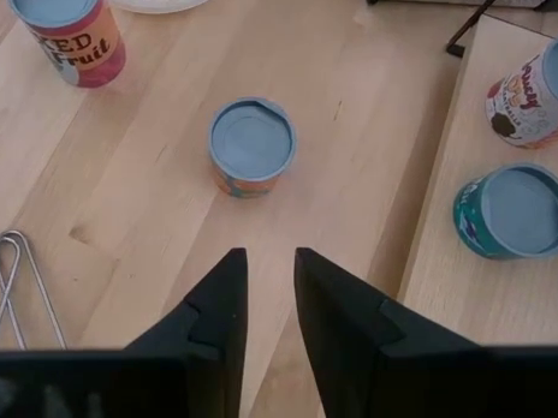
If you had to point to where the teal-labelled can at pixel [514, 207] is, would you point left or right of centre?
A: left
B: right
B
If x increases rightward in the image, is the image x of the teal-labelled can at pixel [514, 207] minus the image x of the blue-topped can at pixel [251, 143] positive or negative?
A: positive
B: negative
A
A curtain is lowered over the photo from its top edge. Which of the blue-topped can at pixel [251, 143] or the teal-labelled can at pixel [514, 207] gets covered first?
A: the blue-topped can
B: the teal-labelled can
A
